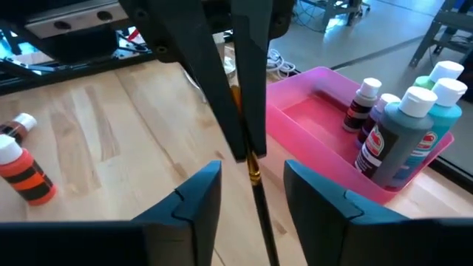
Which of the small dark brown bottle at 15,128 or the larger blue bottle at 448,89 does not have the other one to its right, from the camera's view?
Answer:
The larger blue bottle.
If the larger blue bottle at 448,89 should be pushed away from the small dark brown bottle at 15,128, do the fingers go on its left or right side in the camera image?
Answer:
Left.
